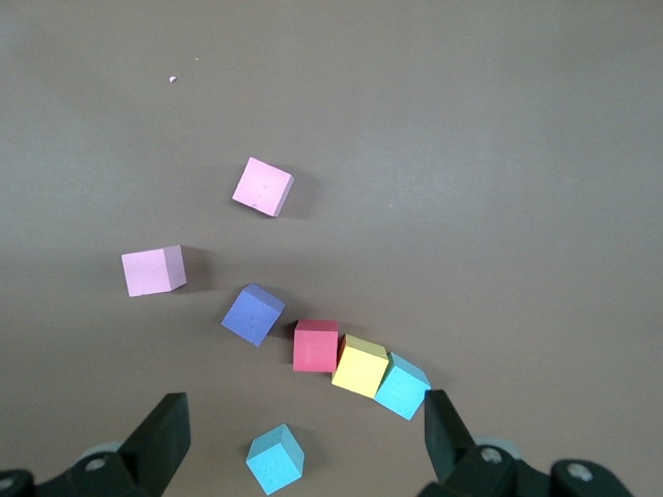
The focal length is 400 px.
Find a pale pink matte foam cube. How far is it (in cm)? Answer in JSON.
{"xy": [152, 271], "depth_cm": 54.5}
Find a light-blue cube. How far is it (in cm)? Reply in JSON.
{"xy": [275, 461], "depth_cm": 57.2}
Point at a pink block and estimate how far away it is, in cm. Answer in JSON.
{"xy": [263, 186], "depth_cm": 53.5}
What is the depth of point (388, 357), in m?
0.608
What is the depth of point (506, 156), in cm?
58.7
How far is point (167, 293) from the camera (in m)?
0.616
